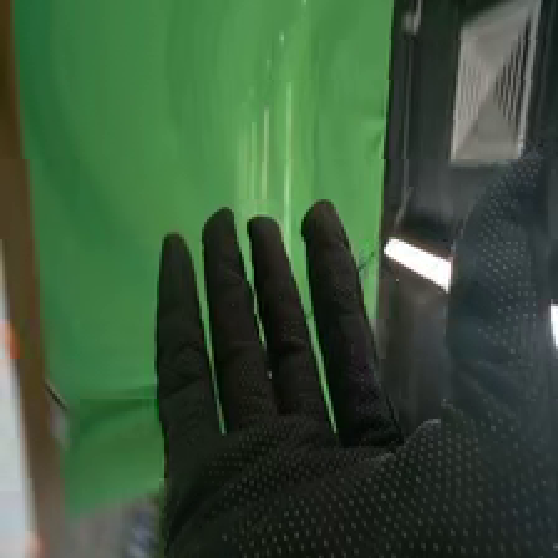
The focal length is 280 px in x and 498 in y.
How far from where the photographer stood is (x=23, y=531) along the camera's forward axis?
36.3cm

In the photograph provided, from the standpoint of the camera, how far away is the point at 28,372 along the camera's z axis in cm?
39.1

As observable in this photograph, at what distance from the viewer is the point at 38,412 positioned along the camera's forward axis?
0.41 metres

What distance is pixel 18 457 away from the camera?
358 millimetres

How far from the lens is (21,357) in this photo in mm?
375

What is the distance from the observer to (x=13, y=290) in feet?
1.20
